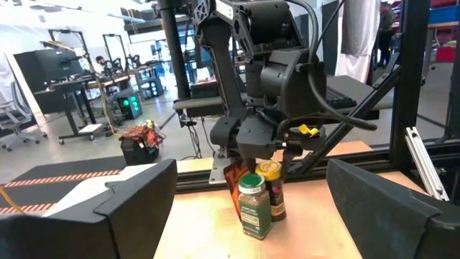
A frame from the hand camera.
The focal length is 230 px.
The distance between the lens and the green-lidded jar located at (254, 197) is 37.8 centimeters.
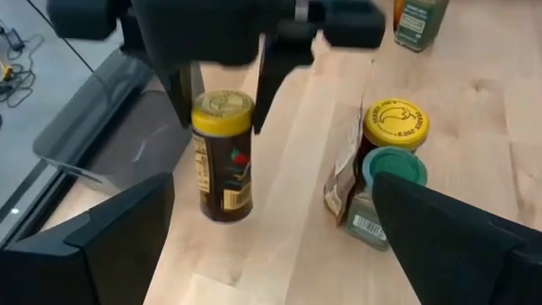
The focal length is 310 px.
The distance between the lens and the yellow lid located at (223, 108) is 22.0 centimeters.
